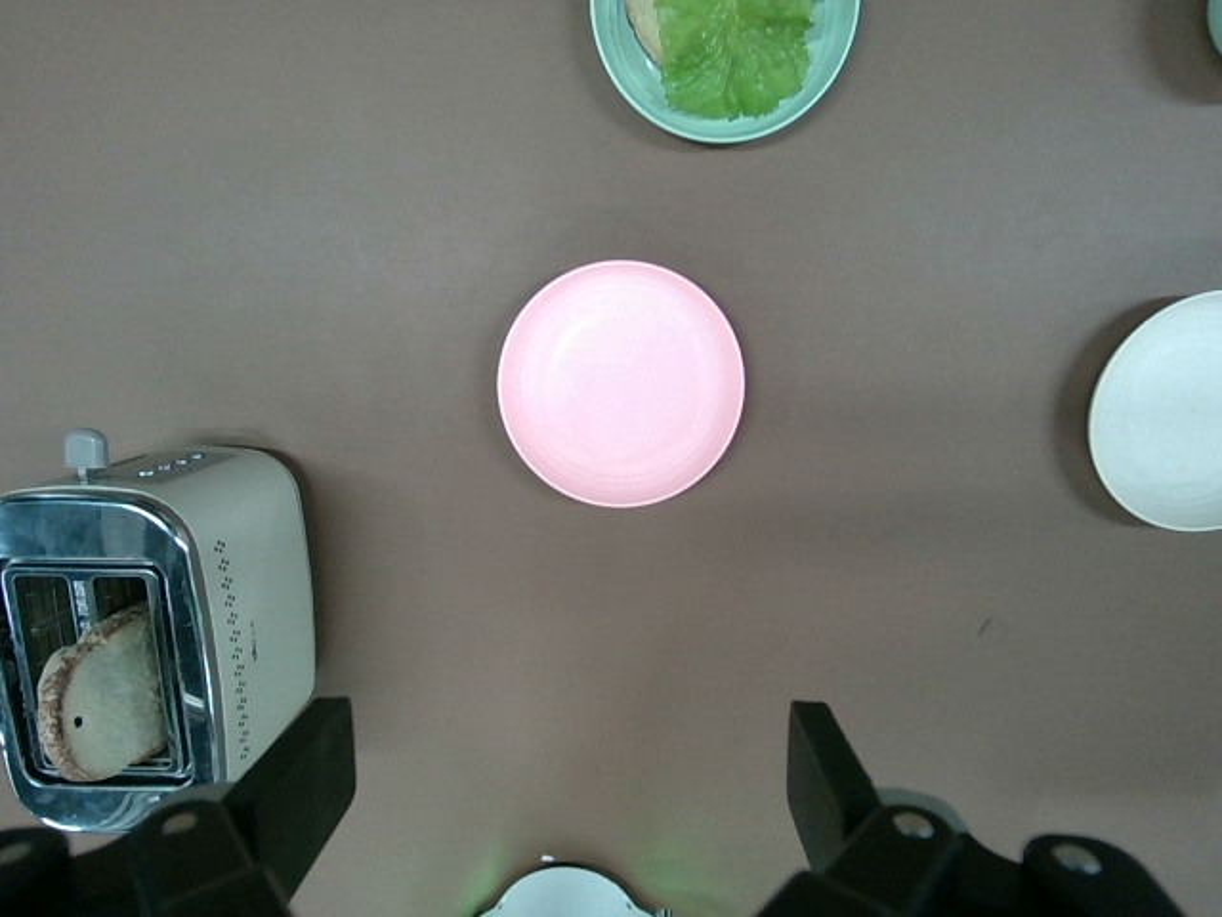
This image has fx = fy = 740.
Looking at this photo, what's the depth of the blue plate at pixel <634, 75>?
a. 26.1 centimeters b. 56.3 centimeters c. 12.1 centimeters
b.

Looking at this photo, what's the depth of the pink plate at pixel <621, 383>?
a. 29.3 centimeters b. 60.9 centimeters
b.

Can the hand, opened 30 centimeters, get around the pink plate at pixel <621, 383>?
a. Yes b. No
a.

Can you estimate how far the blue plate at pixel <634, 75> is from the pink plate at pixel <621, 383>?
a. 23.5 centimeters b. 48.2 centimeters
a.

